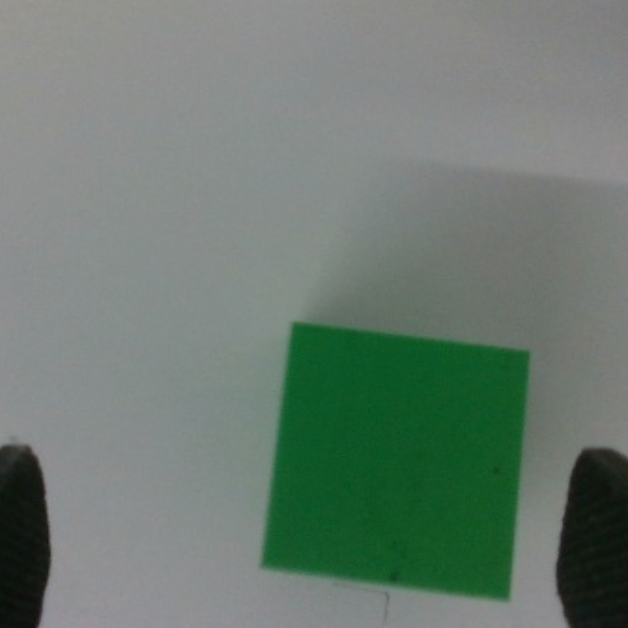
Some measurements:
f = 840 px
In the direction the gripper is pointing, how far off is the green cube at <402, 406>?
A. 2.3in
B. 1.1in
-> A
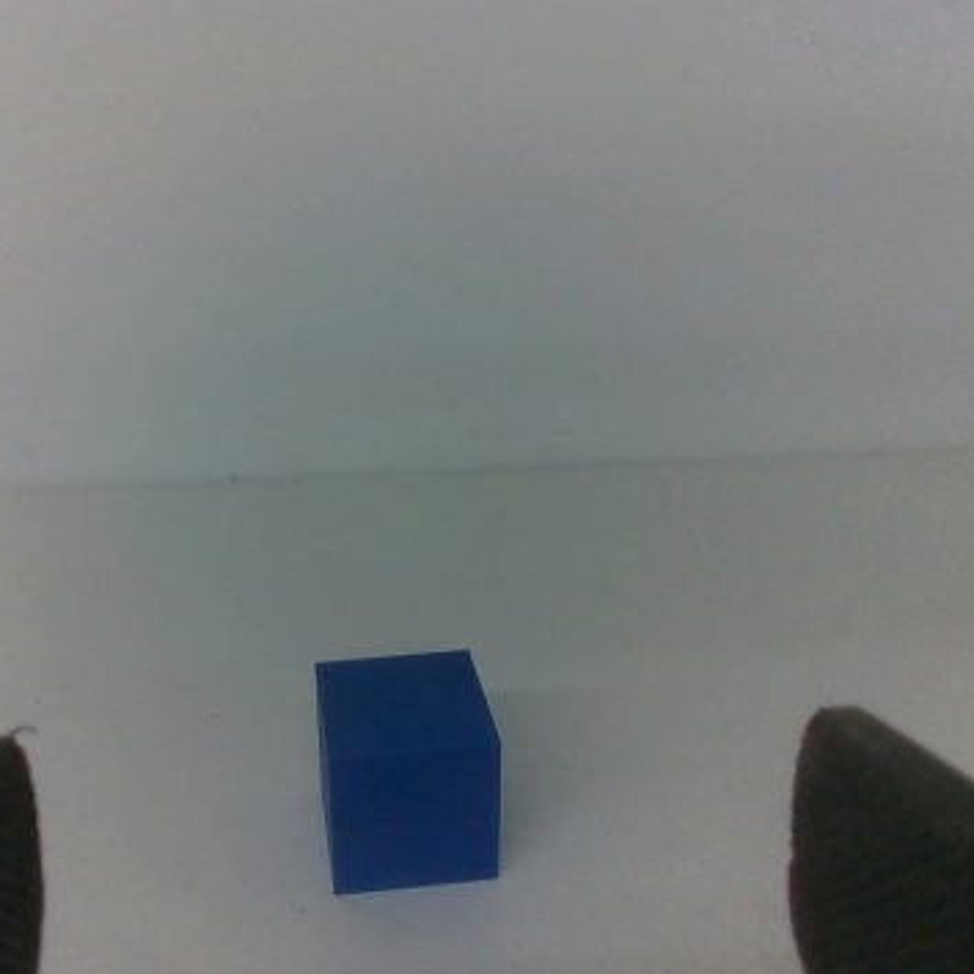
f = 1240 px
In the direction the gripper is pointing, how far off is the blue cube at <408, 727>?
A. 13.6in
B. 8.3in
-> B
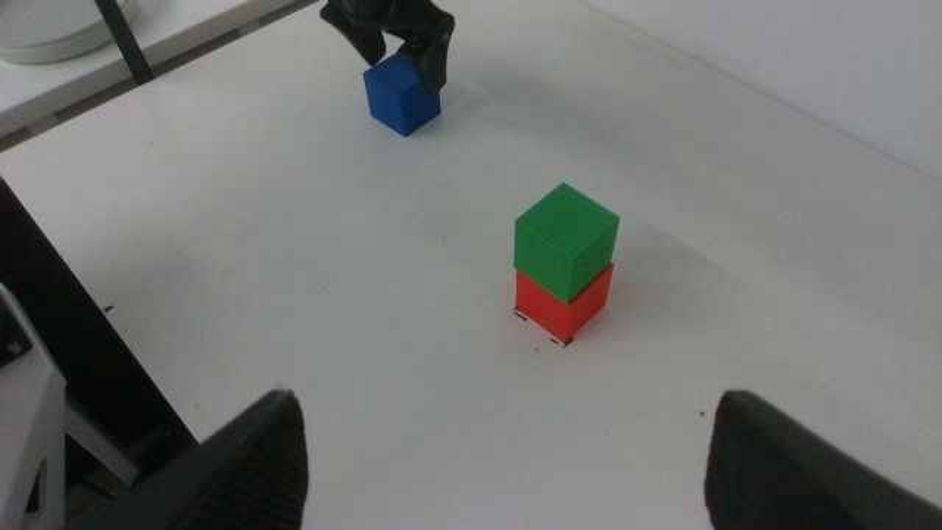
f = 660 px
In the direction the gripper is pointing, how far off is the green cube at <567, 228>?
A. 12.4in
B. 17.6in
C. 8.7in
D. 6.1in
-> A
